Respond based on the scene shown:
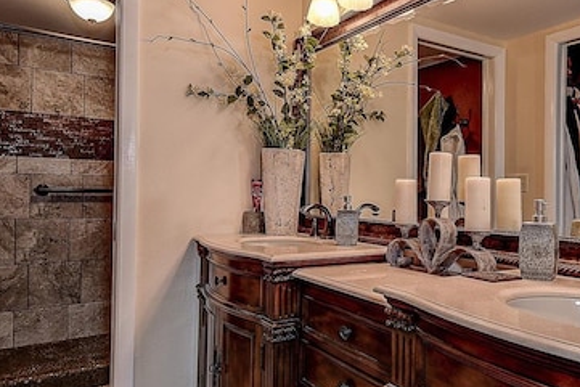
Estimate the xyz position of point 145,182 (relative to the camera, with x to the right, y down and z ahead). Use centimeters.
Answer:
(-65, -5, 238)

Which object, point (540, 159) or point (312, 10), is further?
point (312, 10)

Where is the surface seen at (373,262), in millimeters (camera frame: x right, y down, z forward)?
(320, 260, 1822)

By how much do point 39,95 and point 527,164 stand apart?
140 inches

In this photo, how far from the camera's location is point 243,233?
255 centimetres

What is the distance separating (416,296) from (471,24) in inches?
42.4

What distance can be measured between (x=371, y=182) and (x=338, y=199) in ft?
0.89

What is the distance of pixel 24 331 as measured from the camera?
3807 millimetres

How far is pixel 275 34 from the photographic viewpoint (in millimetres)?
2411

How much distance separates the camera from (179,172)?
246 centimetres

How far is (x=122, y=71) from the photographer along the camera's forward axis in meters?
2.35

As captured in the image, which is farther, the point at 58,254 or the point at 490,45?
the point at 58,254

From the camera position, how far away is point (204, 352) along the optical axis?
225 centimetres

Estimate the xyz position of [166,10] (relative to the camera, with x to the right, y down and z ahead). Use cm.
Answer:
(-57, -87, 242)

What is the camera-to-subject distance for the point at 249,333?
1.80 meters

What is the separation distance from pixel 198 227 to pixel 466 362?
1.79 metres

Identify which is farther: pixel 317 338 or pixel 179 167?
pixel 179 167

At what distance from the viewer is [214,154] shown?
2.54m

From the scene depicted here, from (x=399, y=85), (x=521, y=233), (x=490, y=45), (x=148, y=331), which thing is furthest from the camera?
(x=148, y=331)

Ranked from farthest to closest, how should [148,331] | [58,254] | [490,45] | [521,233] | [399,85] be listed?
[58,254]
[148,331]
[399,85]
[490,45]
[521,233]

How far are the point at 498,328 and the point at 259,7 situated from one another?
227cm

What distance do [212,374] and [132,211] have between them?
2.67 feet

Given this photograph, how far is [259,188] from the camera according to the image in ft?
8.55
